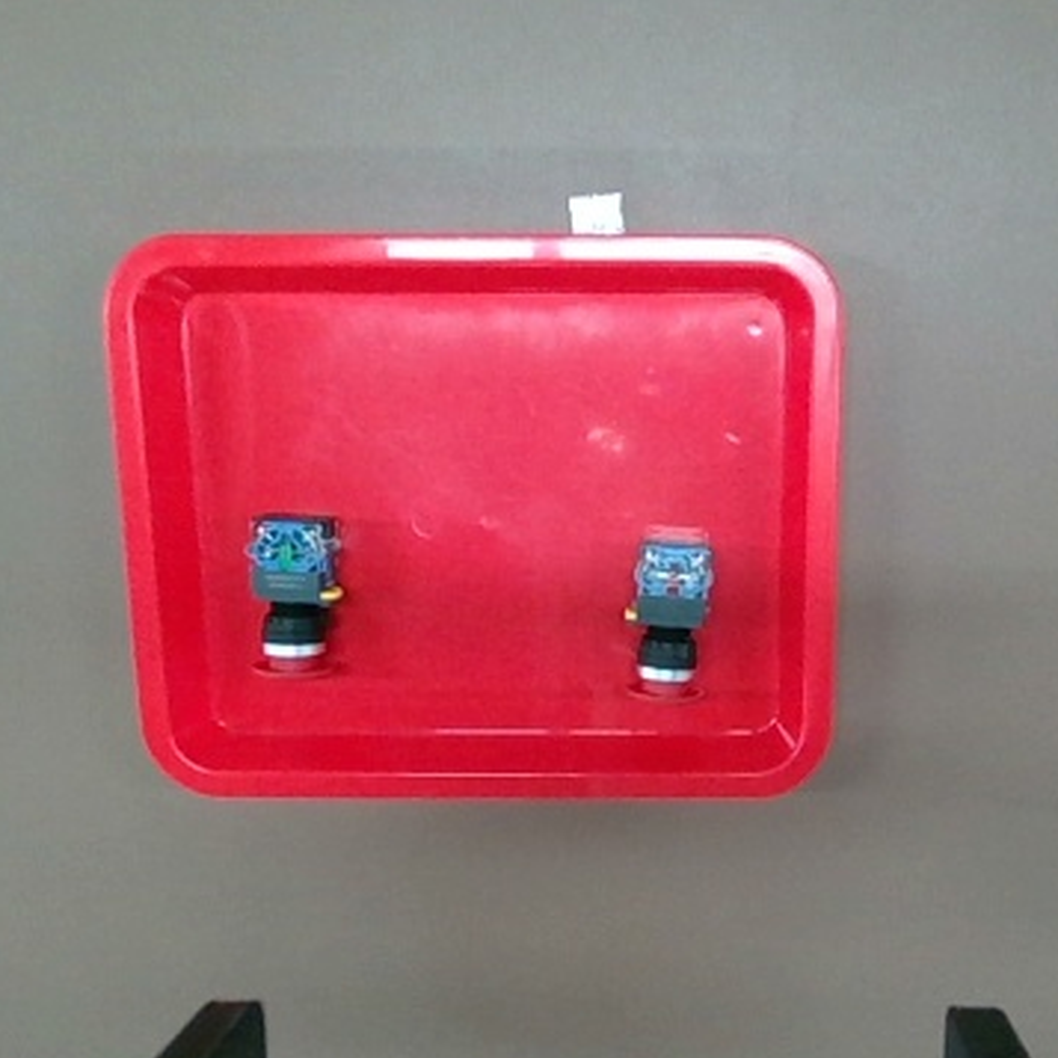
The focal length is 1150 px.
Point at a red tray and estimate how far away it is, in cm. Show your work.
Location: (499, 407)
Edge pixels: (125, 515), (834, 515)
Span in the image = 834 - 125 = 709 px
Physical span ~ 32.6 cm
Depth = focal length * physical span / span in the image = 1150 * 32.6 / 709 = 52.9 cm
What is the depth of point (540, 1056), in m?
0.613
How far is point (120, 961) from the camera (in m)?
0.601
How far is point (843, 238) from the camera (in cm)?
53.4
